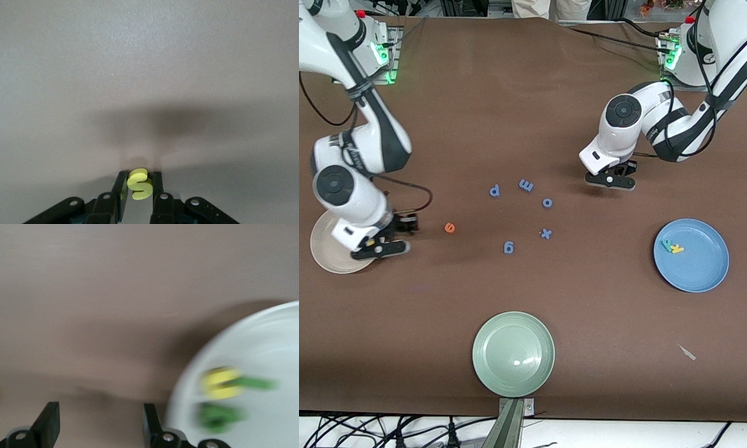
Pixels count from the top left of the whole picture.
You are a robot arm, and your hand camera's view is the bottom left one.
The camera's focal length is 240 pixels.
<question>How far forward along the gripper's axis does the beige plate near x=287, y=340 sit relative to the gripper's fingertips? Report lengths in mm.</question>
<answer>26 millimetres</answer>
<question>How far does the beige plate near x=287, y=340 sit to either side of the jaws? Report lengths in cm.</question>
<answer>15 centimetres right</answer>
